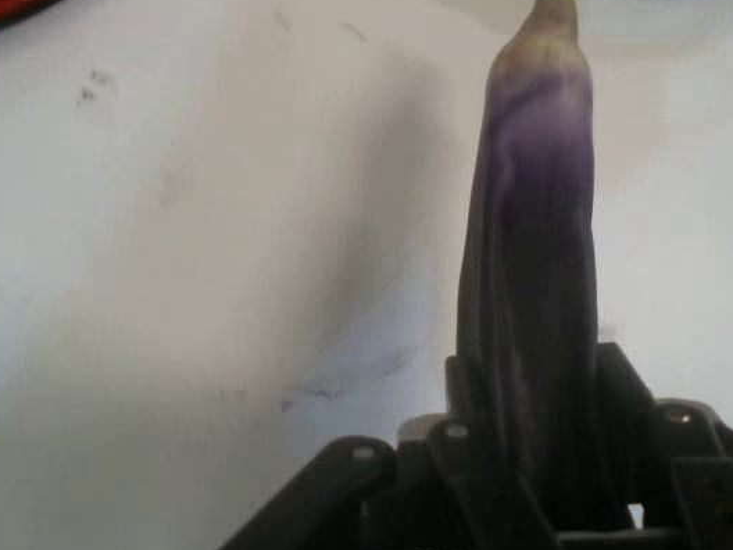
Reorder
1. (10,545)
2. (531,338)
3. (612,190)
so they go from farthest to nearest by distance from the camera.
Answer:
(612,190)
(10,545)
(531,338)

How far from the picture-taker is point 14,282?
0.275 m

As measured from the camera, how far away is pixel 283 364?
0.285 meters

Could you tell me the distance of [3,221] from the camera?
0.276 metres

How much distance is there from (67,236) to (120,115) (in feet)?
0.144

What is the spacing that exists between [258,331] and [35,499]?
86mm

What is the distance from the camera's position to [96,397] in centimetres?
27.6

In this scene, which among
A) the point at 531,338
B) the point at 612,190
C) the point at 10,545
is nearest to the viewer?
the point at 531,338

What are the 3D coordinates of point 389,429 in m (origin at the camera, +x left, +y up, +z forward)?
(-0.008, -0.053, 0.287)

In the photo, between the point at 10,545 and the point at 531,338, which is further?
the point at 10,545

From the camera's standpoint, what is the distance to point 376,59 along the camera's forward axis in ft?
0.977

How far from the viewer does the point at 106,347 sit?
0.277 meters

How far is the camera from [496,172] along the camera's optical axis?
0.178 metres

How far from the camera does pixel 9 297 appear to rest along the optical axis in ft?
0.901

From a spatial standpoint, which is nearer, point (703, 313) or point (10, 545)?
point (10, 545)

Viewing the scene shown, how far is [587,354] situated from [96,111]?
191 millimetres

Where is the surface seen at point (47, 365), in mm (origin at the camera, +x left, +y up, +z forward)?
(102, -29, 275)

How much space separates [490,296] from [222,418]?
136mm

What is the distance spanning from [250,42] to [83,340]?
11.6 centimetres

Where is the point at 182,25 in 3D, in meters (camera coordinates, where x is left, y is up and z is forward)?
(0.063, 0.086, 0.290)

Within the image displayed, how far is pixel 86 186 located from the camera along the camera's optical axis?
28.1cm

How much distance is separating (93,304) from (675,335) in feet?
0.667

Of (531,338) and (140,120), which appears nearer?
(531,338)
